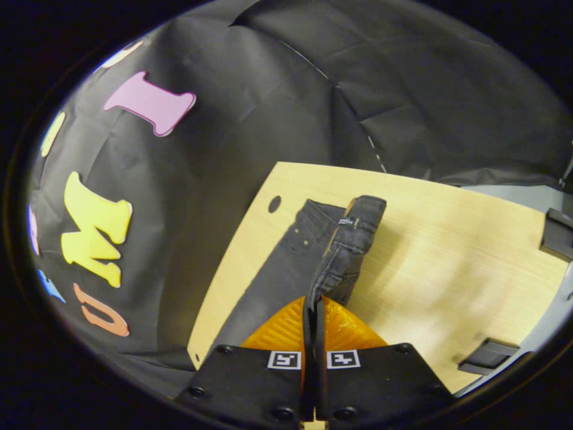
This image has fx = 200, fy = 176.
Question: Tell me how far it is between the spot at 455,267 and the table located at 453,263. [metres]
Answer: 0.007 m

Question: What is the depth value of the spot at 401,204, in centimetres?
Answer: 25.3 cm

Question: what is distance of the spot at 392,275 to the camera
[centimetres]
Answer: 22.3 cm

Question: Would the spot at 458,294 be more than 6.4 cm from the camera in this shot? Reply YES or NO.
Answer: YES

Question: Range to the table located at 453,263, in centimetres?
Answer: 16.4 cm

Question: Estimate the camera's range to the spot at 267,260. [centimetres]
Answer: 44.2 cm

